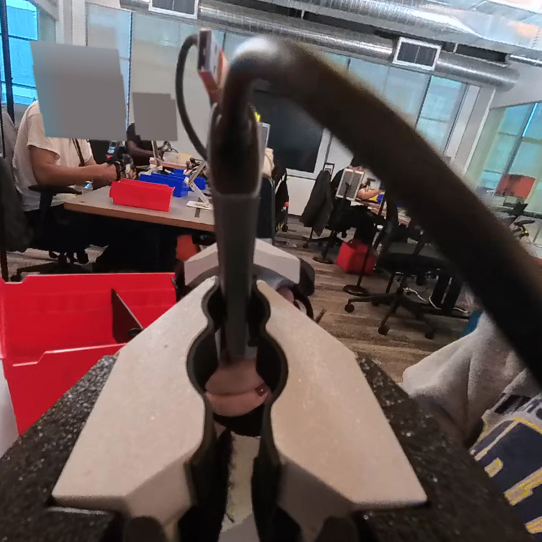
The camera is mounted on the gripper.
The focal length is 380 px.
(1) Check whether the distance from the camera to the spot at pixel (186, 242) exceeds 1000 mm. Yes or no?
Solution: Yes
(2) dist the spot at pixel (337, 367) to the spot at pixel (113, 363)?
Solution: 5.5 cm
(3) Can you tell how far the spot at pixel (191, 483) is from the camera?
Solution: 6.4 cm
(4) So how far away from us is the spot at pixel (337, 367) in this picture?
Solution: 9.1 cm
